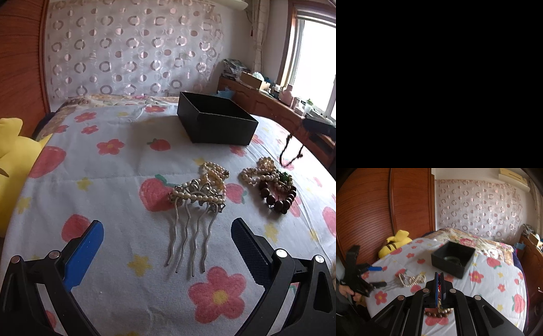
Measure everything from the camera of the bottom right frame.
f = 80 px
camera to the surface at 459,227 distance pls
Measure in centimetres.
203.6 cm
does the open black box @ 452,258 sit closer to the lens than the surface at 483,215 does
yes
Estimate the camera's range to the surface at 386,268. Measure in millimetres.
292 mm
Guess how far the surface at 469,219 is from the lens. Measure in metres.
1.788 m
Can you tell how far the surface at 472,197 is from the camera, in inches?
56.4 in
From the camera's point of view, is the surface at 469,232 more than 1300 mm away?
yes
